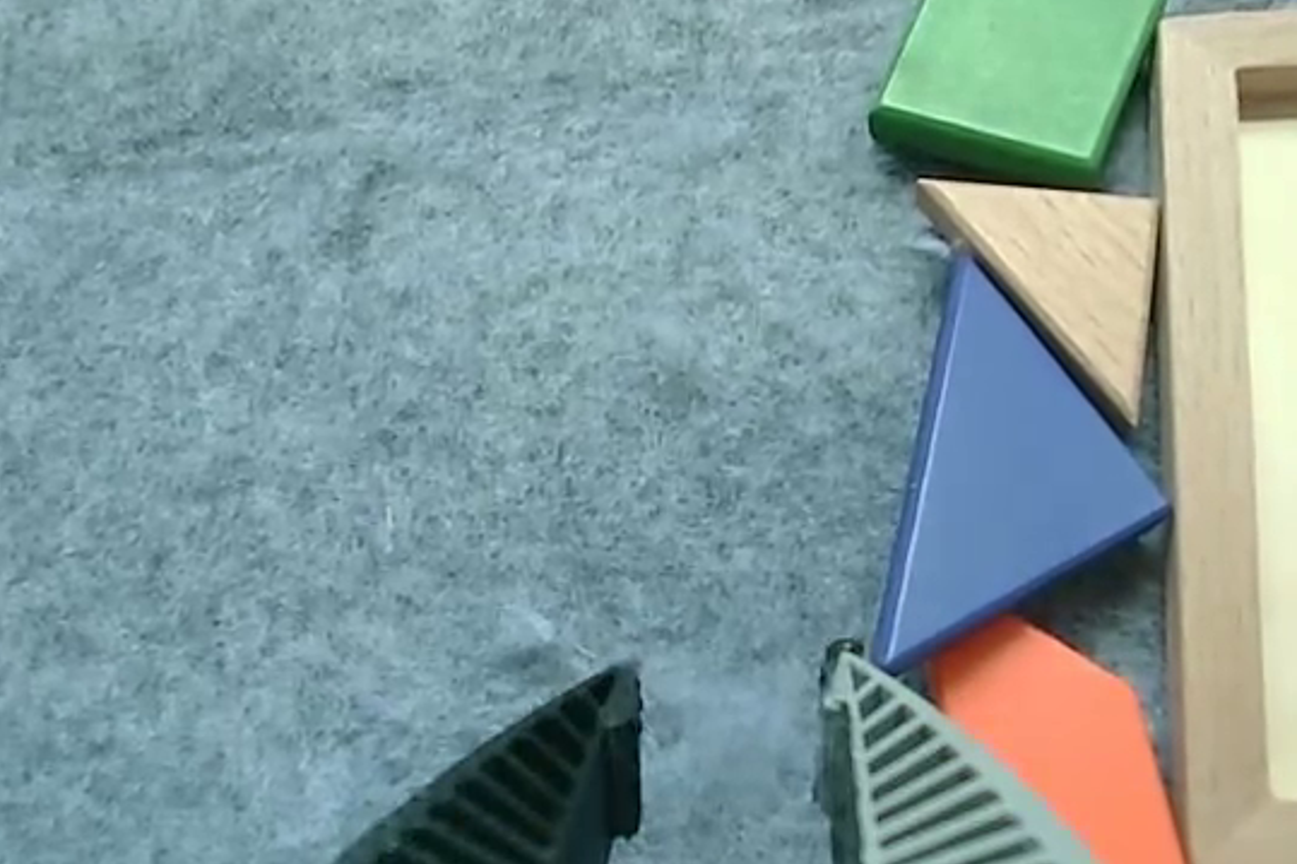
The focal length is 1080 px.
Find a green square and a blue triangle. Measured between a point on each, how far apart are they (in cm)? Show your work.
Green square: at (1023, 54), depth ≈ 16.1 cm
Blue triangle: at (1004, 487), depth ≈ 14.3 cm
Difference in the image plane ≈ 6.5 cm
Depth difference = 16.1 - 14.3 = 1.8 cm
Total distance = √(difference in the image plane² + depth difference²) = √(6.5² + 1.8²) = 6.7 cm
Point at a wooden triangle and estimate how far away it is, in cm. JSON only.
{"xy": [1072, 268], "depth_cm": 15.2}
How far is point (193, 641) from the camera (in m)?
0.175
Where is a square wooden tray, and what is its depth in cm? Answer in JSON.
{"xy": [1199, 472], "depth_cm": 14.3}
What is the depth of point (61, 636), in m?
0.181
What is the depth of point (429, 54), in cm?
19.4
